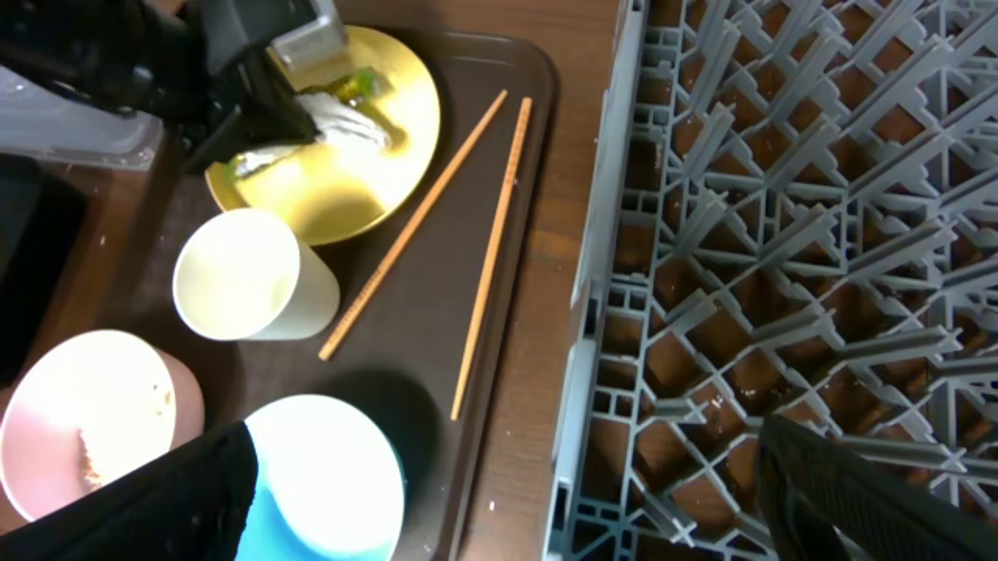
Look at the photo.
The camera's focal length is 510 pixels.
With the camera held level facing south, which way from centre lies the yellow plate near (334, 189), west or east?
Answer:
east
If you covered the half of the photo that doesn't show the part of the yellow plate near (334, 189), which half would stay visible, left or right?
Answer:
left
